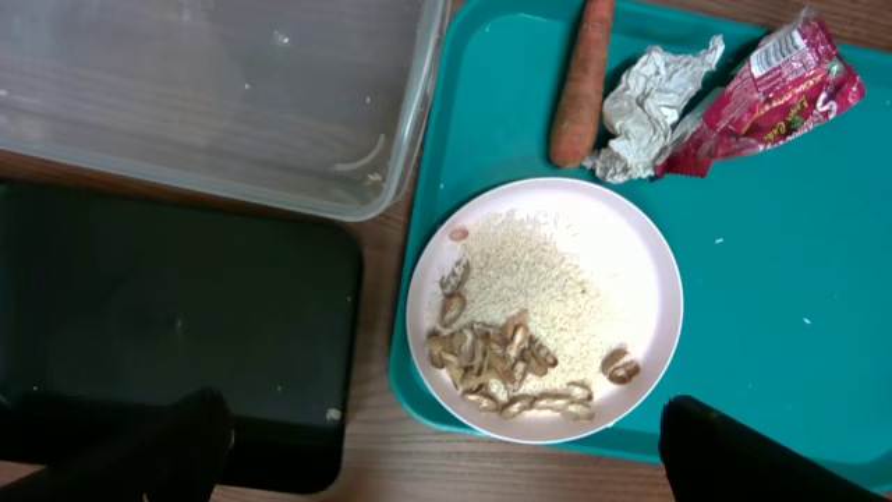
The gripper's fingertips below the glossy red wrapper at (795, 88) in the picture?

yes

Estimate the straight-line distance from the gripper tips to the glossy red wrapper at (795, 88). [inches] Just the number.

12.2

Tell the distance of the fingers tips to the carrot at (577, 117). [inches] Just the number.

9.0

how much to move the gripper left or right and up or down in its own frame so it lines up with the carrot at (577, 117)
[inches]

3.1 to the right, 1.0 up

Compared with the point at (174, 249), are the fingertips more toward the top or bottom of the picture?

bottom

